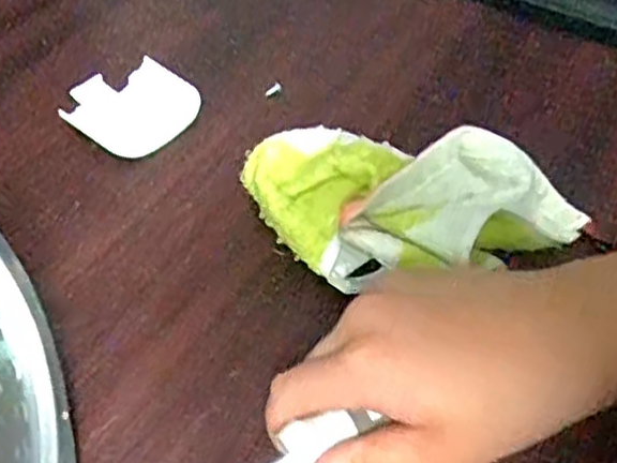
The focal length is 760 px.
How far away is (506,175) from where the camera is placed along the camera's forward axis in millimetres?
430

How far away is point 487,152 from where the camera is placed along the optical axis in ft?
1.420

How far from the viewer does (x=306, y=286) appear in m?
0.398

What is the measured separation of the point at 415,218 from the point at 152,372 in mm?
155

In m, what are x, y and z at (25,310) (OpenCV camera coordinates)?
(-0.124, 0.035, 0.332)

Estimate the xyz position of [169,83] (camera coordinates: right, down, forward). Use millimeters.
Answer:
(-94, -101, 516)

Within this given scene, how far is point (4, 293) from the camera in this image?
32.6 cm

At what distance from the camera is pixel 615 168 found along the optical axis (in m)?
0.396

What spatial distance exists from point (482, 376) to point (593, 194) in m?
0.207

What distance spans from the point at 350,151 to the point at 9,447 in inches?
8.66

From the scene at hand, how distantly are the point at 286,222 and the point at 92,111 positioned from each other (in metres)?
0.181

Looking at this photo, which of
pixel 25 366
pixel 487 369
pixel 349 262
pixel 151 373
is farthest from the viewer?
pixel 349 262

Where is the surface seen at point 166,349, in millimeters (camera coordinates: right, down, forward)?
(-70, 59, 377)

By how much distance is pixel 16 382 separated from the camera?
31.5 cm

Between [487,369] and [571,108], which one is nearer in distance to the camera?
[487,369]

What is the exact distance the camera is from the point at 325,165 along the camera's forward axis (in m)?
0.408

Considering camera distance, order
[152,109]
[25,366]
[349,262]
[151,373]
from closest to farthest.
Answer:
1. [25,366]
2. [151,373]
3. [349,262]
4. [152,109]

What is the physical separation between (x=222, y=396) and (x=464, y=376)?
13.9cm

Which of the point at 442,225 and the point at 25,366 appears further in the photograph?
the point at 442,225

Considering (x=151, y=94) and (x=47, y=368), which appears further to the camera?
(x=151, y=94)

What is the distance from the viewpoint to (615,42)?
303mm

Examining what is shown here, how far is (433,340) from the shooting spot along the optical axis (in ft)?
0.849

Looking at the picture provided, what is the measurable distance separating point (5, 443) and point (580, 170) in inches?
12.25
